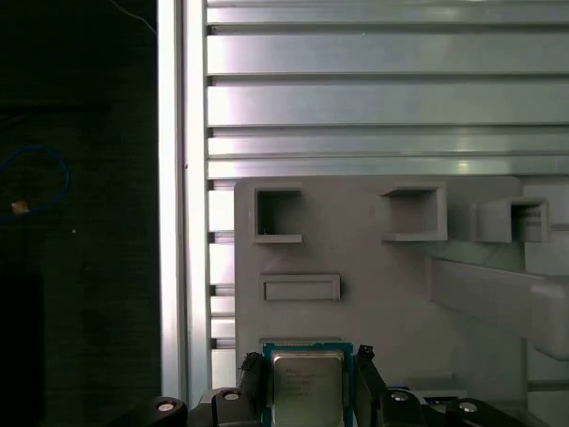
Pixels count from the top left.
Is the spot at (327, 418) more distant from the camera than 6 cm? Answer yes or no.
yes
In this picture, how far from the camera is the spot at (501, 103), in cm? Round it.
It's 29 cm away.
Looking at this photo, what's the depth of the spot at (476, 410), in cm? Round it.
Around 11 cm.
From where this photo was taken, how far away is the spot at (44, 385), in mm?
Its depth is about 1090 mm.
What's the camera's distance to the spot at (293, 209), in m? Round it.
Roughly 0.28 m from the viewpoint.
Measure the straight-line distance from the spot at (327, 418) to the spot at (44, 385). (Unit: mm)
~1271 mm
